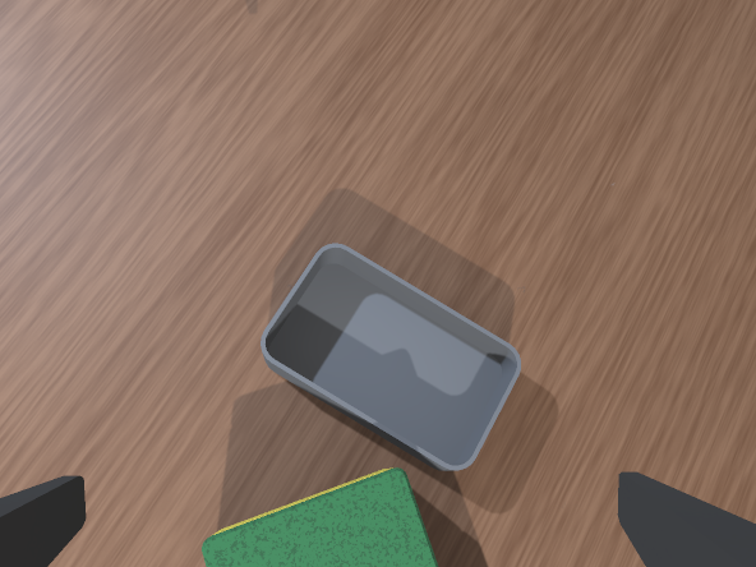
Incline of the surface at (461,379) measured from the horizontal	0°
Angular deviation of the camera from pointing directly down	18°
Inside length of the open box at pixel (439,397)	8.6 centimetres
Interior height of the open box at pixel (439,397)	2.0 centimetres
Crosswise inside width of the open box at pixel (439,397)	4.9 centimetres
